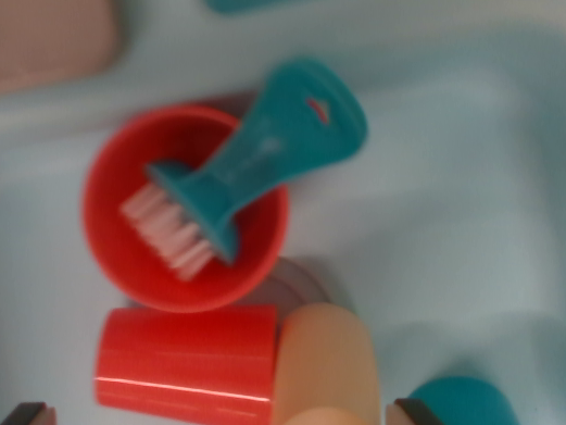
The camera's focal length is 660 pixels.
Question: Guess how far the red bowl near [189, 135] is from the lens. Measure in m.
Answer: 0.205

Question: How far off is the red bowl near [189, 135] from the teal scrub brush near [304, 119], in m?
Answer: 0.055

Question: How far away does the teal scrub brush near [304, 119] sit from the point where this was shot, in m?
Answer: 0.158

